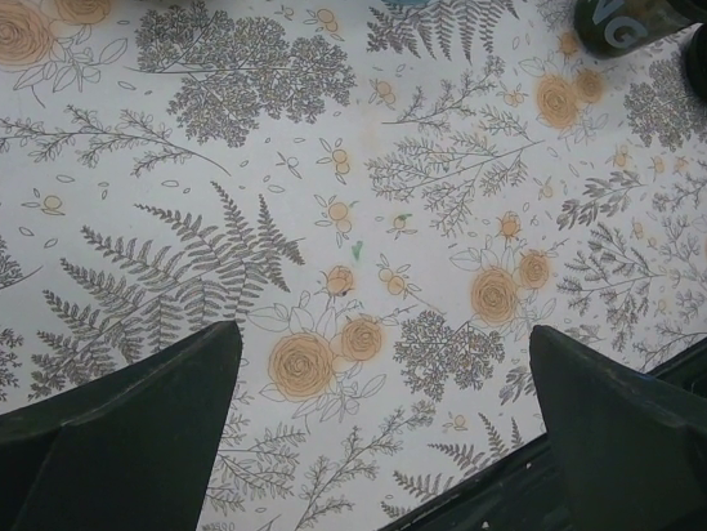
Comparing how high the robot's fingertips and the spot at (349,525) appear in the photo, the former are higher.
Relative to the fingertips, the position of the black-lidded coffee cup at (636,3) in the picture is higher.
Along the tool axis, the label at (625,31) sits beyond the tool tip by 312 mm.
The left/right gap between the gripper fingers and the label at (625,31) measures 183 mm to the right.
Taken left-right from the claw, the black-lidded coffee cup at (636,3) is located 180 mm to the right.
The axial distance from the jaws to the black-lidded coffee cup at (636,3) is 302 mm.
